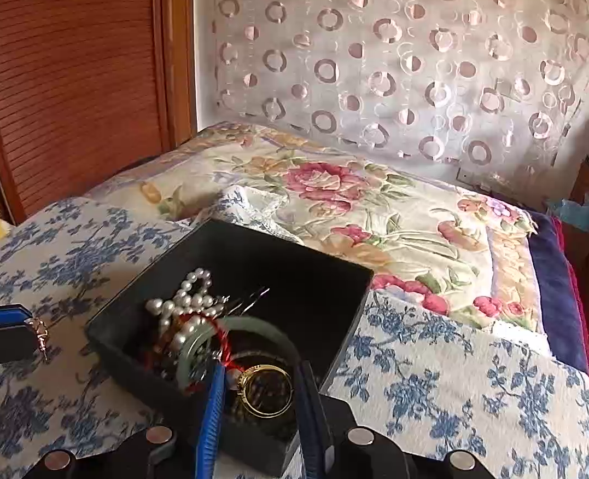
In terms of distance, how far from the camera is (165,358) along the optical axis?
182 millimetres

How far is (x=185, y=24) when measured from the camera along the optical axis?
5.853ft

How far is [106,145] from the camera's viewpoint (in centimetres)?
100.0

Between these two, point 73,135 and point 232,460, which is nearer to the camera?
point 232,460

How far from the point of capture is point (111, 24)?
82.7 centimetres

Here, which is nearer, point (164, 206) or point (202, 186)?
point (164, 206)

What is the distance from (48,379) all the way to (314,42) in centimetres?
203.4

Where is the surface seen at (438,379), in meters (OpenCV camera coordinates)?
(0.106, 0.095, 0.210)

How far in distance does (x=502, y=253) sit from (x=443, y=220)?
214 mm

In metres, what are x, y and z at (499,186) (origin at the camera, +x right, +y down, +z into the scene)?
(1.218, -0.351, 1.729)

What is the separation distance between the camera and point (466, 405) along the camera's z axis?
19.2 centimetres

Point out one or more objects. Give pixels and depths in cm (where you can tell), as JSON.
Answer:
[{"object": "small metallic earring", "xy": [41, 331]}, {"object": "patterned curtain", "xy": [398, 45], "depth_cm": 159.1}, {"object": "gold ring", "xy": [264, 390]}, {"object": "flowered quilt", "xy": [371, 215], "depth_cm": 96.6}, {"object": "green bangle", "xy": [250, 327]}, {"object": "wooden wall panel", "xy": [15, 73], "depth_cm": 57.8}]

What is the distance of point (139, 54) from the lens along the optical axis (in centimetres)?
100.1

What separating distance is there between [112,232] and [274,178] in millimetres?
818

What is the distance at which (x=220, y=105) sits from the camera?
2165mm

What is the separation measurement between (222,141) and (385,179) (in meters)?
0.627

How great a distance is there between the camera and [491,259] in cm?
84.9
